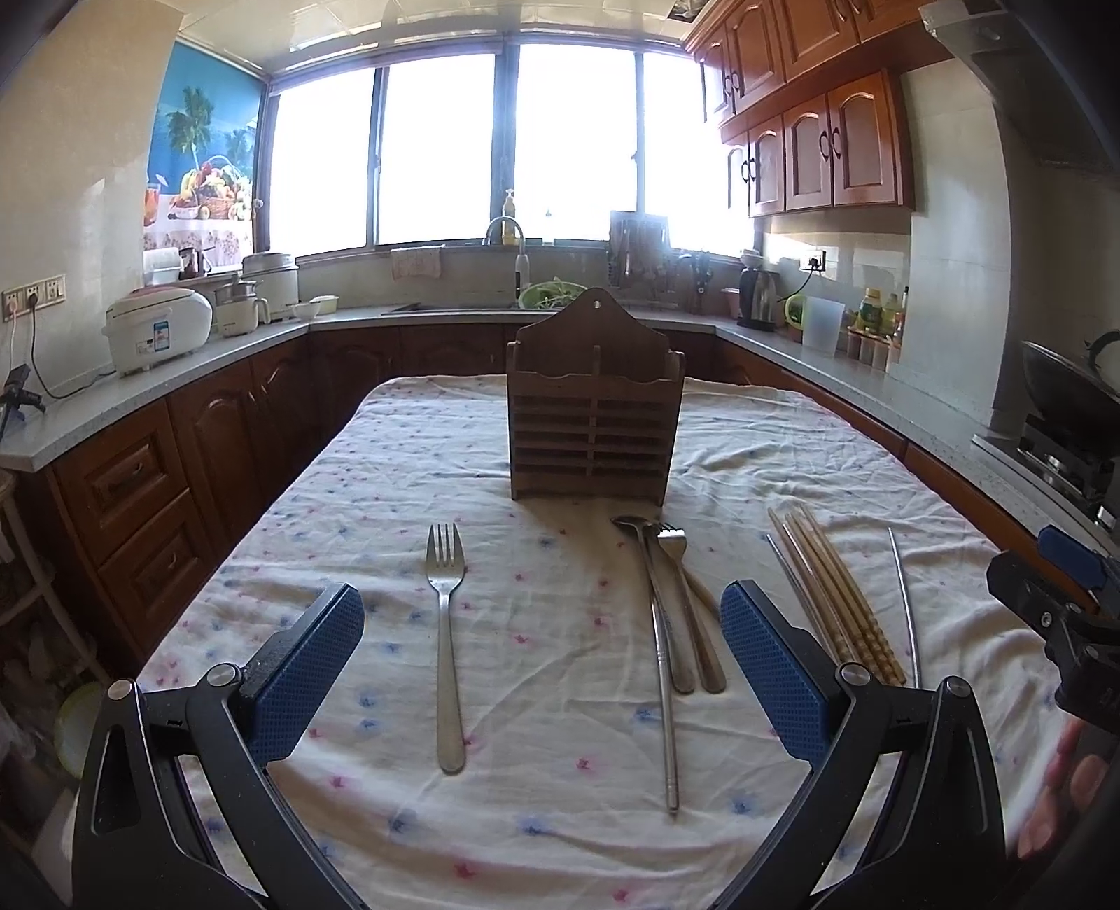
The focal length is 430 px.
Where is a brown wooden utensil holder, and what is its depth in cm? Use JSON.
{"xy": [596, 413], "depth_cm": 35.3}
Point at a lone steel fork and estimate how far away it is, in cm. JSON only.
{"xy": [446, 631], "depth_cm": 24.1}
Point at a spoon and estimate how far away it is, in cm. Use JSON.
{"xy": [679, 673], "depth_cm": 21.5}
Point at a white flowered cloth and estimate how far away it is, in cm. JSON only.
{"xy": [561, 827], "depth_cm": 13.4}
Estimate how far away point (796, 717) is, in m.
0.061
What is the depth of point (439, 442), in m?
0.504
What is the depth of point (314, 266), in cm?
175.2
